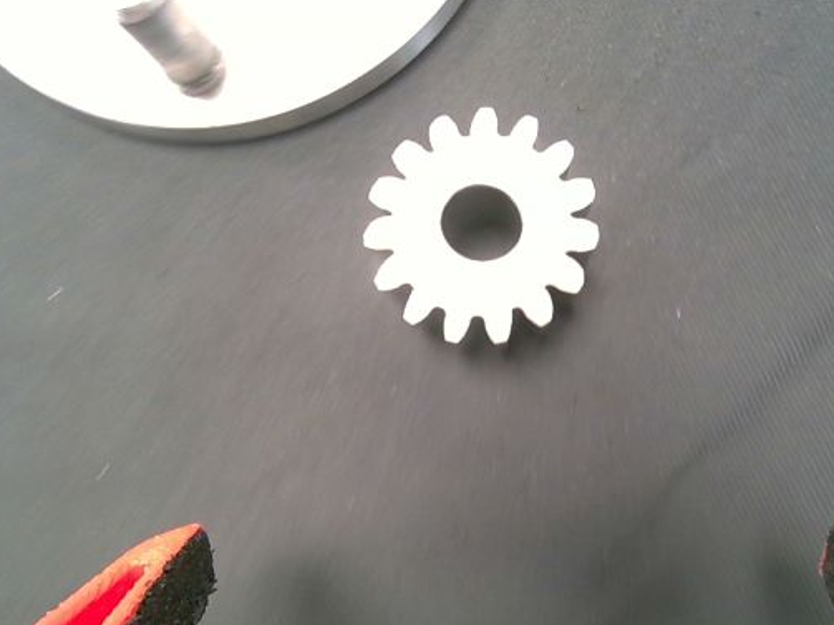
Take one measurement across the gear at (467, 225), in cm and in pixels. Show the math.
Physical size ≈ 4.0 cm
Endpoints: (368, 225), (596, 225)
Size in the image = 596 − 368 = 228 px
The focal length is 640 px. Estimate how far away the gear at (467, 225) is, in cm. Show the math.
Distance = focal length × physical size / size in the image = 640 × 4.0 / 228 = 11.2 cm
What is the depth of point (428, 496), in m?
0.134
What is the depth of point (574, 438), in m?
0.134
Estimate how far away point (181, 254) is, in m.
0.137
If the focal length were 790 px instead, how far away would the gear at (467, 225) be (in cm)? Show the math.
Distance = focal length × physical size / size in the image = 790 × 4.0 / 228 = 13.9 cm
